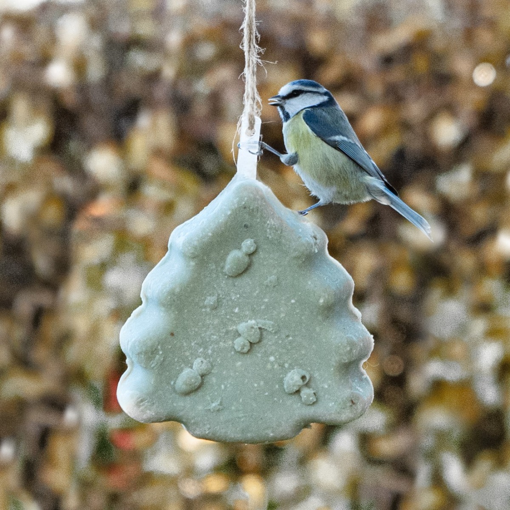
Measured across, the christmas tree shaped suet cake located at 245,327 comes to 12 centimetres.
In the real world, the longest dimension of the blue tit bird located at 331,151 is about 11 centimetres.
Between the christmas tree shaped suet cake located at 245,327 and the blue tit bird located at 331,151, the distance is 10 centimetres.
